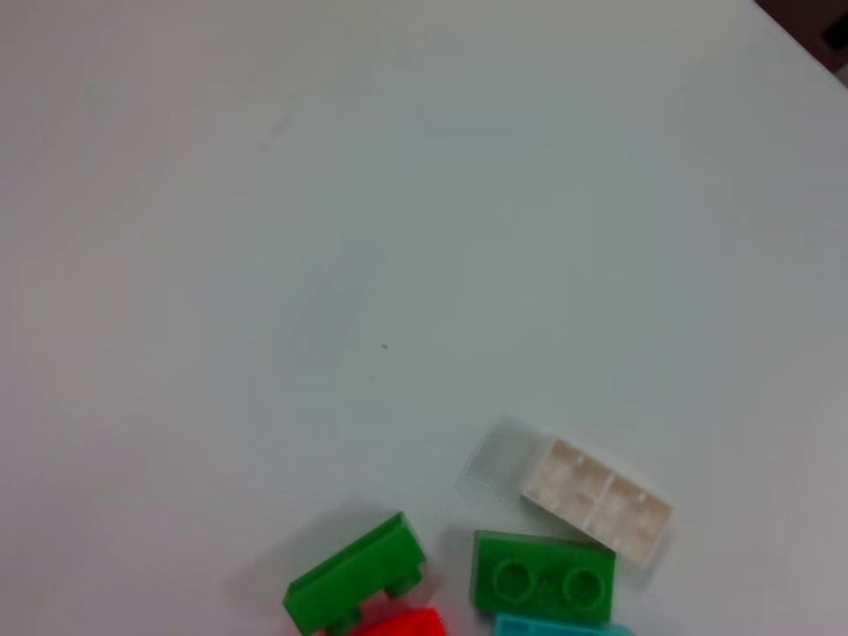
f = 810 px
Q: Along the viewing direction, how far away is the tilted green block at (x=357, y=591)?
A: 17.5 centimeters.
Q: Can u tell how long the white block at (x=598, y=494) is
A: 3.2 centimeters.
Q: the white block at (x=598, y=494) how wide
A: 1.5 centimeters.
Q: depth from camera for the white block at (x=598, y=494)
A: 18.2 centimeters.
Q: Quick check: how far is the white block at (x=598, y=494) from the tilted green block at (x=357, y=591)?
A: 5.7 centimeters.
